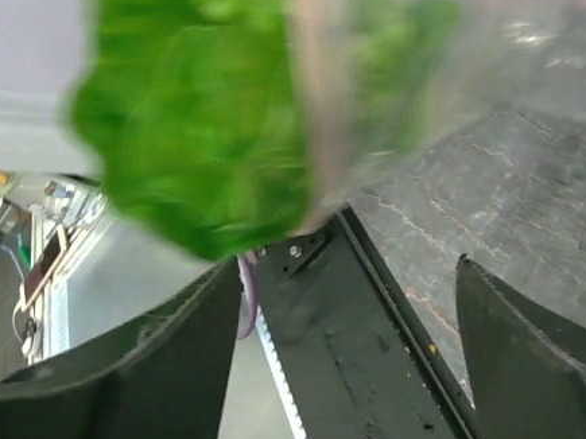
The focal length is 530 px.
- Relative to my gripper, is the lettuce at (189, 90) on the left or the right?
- left
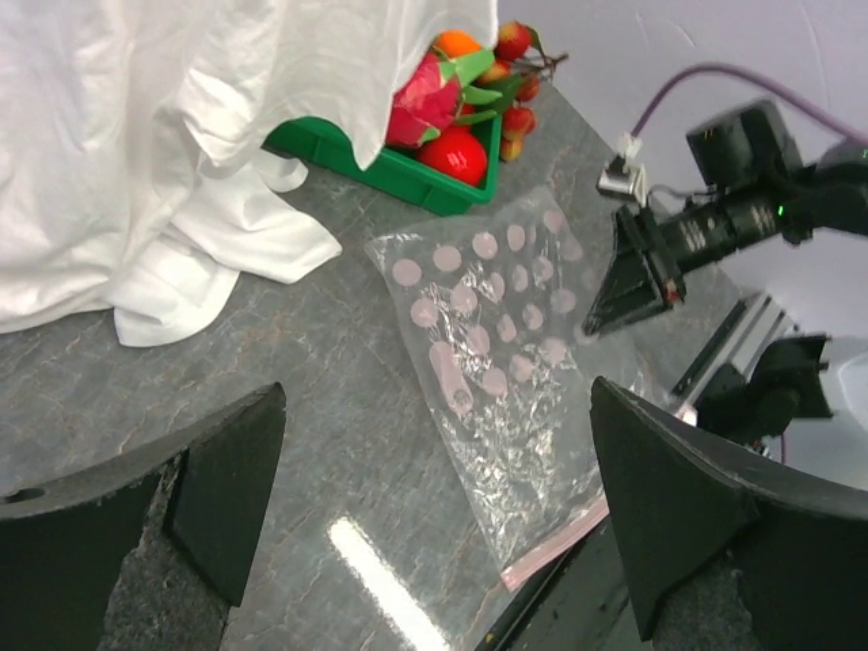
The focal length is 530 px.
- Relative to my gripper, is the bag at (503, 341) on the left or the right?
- right
